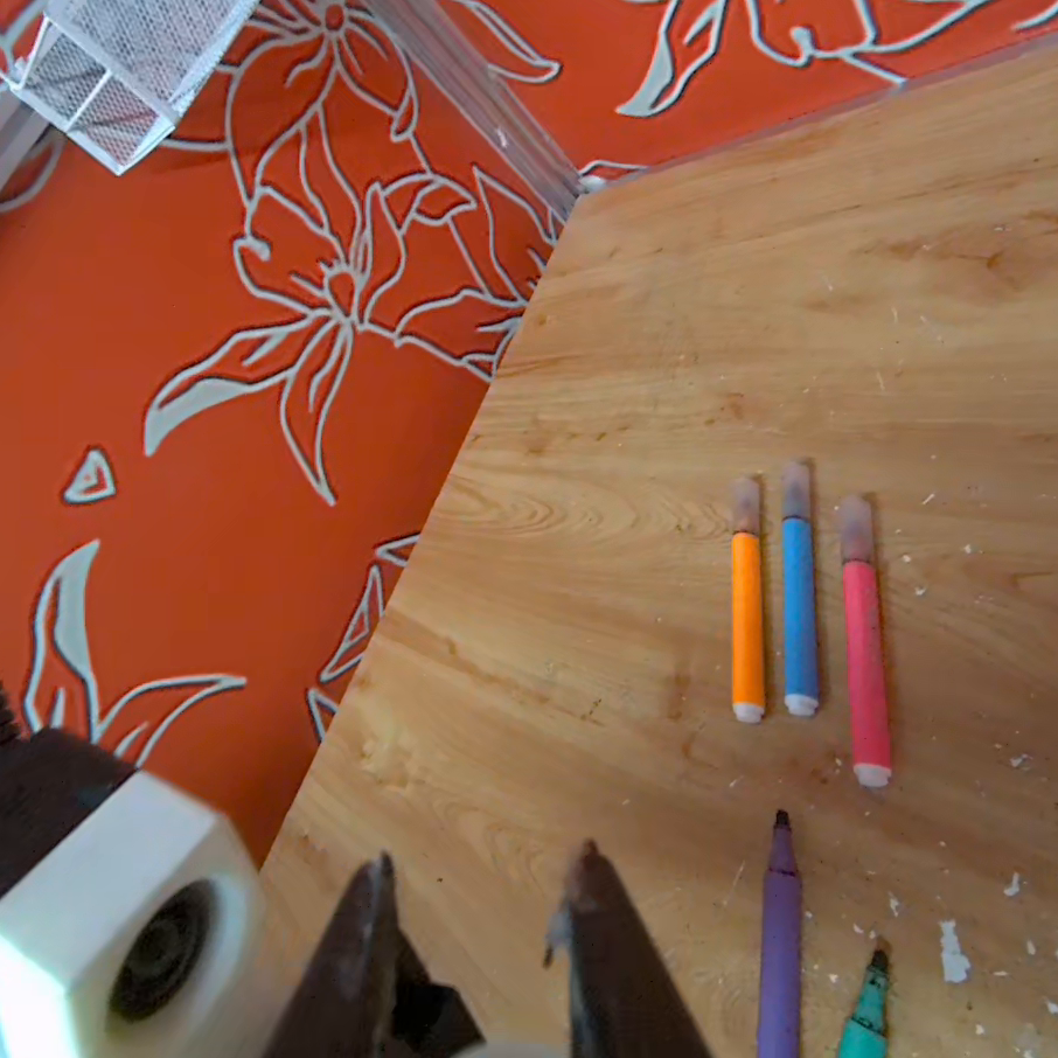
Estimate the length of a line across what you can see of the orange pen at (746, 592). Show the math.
Actual span: about 13.6 cm
Edges: (744, 478), (749, 722)
Span in pixels = sqrt((749 - 744)^2 + (722 - 478)^2) = 244 px
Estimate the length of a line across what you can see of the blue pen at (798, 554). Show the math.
Actual span: about 13.5 cm
Edges: (796, 463), (802, 716)
Span in pixels = sqrt((802 - 796)^2 + (716 - 463)^2) = 253 px
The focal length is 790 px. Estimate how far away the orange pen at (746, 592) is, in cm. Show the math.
Distance from the camera = focal length * actual span / span in pixels = 790 * 13.6 / 244 = 44.0 cm
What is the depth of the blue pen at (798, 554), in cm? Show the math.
Distance from the camera = focal length * actual span / span in pixels = 790 * 13.5 / 253 = 42.2 cm
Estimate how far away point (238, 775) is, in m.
0.672
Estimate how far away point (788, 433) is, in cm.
47.6
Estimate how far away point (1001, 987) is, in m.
0.285
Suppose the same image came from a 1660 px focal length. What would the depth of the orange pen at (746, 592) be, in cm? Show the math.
Distance from the camera = focal length * actual span / span in pixels = 1660 * 13.6 / 244 = 92.5 cm
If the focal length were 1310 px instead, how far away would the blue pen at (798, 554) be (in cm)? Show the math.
Distance from the camera = focal length * actual span / span in pixels = 1310 * 13.5 / 253 = 69.9 cm
